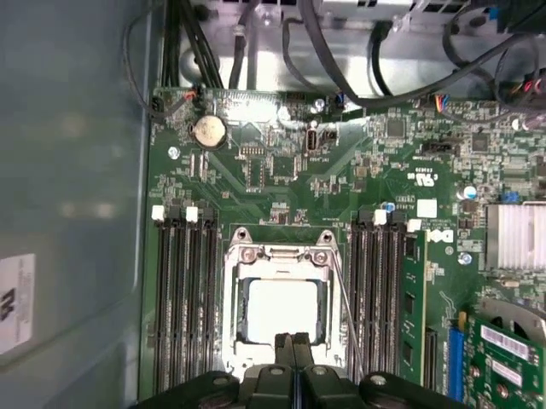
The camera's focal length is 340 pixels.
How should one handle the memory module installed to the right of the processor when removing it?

One should release its retaining clips and hold it by the edges, taking precautions against static discharge.

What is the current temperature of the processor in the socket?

The photo cannot show that.

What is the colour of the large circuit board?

The large circuit board is green.

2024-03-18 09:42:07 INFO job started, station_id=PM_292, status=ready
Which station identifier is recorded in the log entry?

PM_292

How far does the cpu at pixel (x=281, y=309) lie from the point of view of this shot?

213 mm

